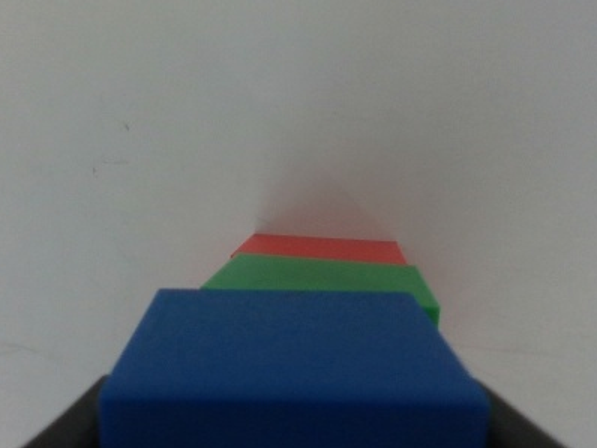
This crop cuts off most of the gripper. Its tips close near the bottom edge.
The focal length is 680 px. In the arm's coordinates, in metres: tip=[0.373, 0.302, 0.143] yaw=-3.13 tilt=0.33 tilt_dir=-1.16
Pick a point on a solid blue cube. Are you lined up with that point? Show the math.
Solid blue cube: pixel (294, 403)
Going straight down, the gripper lands at: (277, 431)
Error right in the image ≈ 0.004 m
Error up in the image ≈ 0.012 m
Image right, in the arm's axes = (cos(yaw), sin(yaw)) = (cos(-3.13), sin(-3.13)) = (-1.000, -0.012)
Image up, in the arm's axes = (-sin(yaw), cos(yaw)) = (0.012, -1.000)
Move = error right · image right + error up · image up = 0.004 · (-1.000, -0.012) + 0.012 · (0.012, -1.000) = (-0.004, -0.012) m
New position = tip + move = (0.373, 0.302) + (-0.004, -0.012) = (0.369, 0.290) m
Length of the move = √((-0.004)² + (-0.012)²) = 0.013 m
Lined up (within 0.02 m)? 0.013 < 0.02, so yes
